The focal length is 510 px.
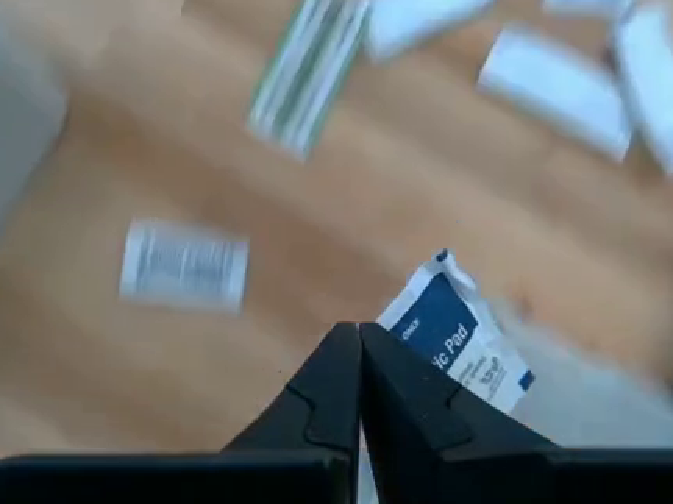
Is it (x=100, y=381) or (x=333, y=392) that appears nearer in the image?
(x=333, y=392)

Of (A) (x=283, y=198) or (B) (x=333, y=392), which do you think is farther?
(A) (x=283, y=198)

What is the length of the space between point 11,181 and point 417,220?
8.21 inches

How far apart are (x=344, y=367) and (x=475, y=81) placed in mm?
235

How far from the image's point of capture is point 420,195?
271 mm

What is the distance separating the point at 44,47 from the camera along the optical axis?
262 mm

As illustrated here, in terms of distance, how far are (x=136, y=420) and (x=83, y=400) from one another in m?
0.029

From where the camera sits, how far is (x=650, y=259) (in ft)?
0.913

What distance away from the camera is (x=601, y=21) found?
0.280 m

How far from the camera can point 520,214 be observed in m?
0.274

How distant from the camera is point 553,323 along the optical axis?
0.897 feet

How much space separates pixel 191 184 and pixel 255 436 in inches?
8.73

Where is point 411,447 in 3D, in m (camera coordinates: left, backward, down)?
(-0.010, -0.066, 0.026)

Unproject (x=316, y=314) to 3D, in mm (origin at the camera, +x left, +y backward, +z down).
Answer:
(11, -266, 33)

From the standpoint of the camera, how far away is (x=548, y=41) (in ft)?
0.912

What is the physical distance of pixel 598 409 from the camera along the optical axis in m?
0.266

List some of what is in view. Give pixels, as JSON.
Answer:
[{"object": "blue-and-white sachet", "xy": [450, 336]}]
